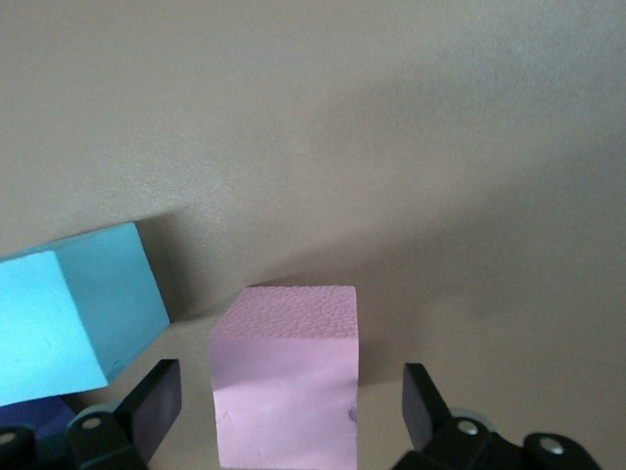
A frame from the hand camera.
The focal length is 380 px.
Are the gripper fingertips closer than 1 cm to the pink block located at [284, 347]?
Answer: no
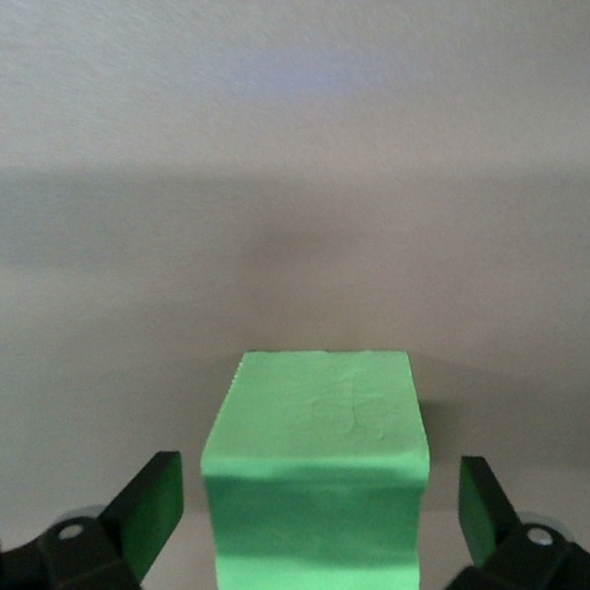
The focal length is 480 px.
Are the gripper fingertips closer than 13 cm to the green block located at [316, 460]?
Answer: yes
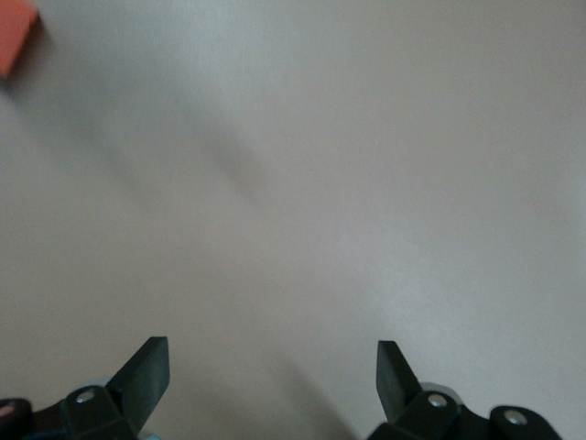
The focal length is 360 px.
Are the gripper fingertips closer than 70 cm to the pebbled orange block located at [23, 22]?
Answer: yes
